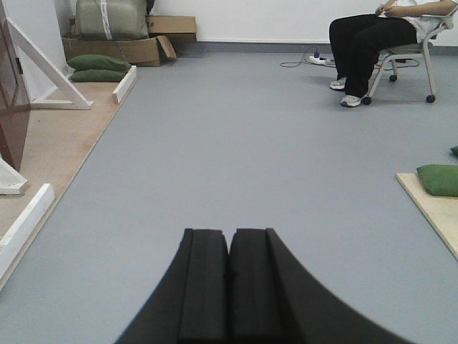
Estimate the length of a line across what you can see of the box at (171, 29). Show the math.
True size ≈ 24.1 cm
Opposite edges: (171, 16), (171, 42)
Size in pixels = 42 − 16 = 26 px
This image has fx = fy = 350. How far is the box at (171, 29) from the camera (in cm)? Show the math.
Depth = focal length × true size ÷ size in pixels = 350 × 24.1 ÷ 26 = 324.4 cm
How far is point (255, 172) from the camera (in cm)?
181.3
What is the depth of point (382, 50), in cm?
242.1
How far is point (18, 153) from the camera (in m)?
1.792
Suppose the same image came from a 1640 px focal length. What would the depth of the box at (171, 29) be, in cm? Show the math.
Depth = focal length × true size ÷ size in pixels = 1640 × 24.1 ÷ 26 = 1520.2 cm
